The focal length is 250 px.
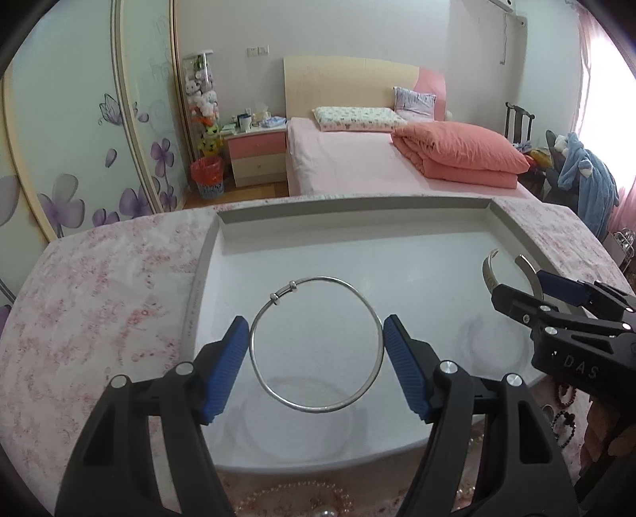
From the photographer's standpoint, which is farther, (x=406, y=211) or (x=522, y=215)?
(x=522, y=215)

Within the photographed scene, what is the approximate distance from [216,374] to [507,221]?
325 mm

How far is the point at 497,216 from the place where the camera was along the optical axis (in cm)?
24.7

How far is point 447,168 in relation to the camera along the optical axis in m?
1.004

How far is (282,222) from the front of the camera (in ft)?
0.773

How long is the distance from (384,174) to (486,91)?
2241 mm

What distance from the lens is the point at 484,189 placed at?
1.024 metres

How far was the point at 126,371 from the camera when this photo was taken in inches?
5.27

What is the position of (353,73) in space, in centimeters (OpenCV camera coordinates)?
(30.9, -155.4, 159.7)

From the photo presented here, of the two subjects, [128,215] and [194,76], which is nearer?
[128,215]

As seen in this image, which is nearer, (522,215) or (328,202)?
(328,202)

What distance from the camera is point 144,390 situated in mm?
61

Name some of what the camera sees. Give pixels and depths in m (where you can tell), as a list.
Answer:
- bed (357, 167): 1.114 m
- cuff (488, 274): 0.145 m
- grey tray (349, 208): 0.241 m
- wardrobe (79, 138)
- thin silver bangle (357, 298)

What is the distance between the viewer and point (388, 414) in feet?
0.405

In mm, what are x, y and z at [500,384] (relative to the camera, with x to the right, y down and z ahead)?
(67, 45, 61)

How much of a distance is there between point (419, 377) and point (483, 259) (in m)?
0.210

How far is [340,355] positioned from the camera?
15.5 cm

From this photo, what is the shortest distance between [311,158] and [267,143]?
2.293ft
